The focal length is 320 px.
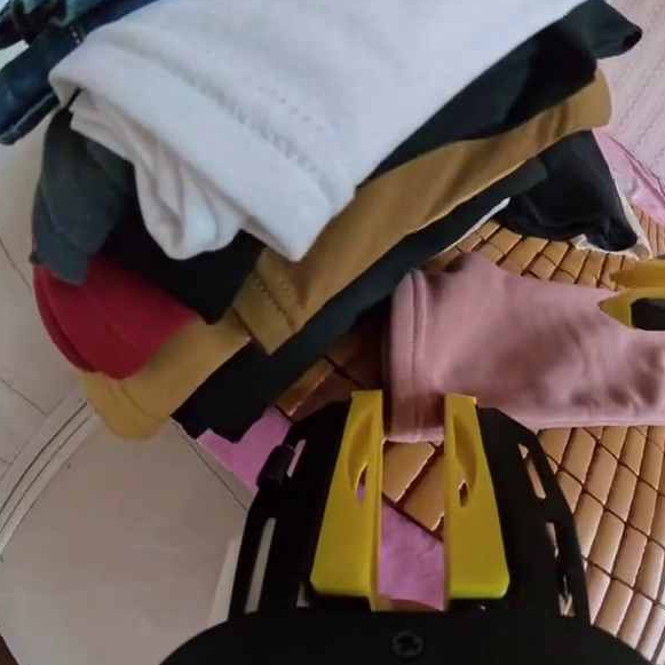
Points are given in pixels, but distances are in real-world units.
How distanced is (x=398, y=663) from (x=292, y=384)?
18.1 centimetres

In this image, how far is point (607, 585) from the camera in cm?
12.6

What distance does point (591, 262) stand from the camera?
0.356 meters

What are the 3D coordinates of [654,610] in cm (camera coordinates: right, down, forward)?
(24.2, 21.6, 10.0)

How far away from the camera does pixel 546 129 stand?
154 millimetres

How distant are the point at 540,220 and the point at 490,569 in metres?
0.423

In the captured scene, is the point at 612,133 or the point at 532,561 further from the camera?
the point at 612,133

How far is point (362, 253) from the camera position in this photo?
0.161 m

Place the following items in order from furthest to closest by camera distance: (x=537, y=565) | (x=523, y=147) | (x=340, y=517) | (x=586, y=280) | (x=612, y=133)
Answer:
(x=612, y=133), (x=586, y=280), (x=523, y=147), (x=340, y=517), (x=537, y=565)

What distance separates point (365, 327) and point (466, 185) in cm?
12.9

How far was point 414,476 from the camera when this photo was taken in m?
0.194

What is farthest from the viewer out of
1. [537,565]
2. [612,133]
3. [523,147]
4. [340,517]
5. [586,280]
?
[612,133]

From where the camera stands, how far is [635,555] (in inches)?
5.28

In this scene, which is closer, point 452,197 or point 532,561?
point 532,561

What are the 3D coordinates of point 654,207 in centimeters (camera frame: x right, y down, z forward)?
(95.6, -46.4, 65.0)

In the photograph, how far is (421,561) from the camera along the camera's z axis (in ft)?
0.534

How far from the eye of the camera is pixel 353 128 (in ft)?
0.228

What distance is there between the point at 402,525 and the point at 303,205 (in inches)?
7.42

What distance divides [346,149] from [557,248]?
419 millimetres

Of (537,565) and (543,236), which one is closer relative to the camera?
(537,565)

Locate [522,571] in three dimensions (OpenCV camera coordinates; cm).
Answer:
(3.8, 5.0, 4.7)

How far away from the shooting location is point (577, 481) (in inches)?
7.11
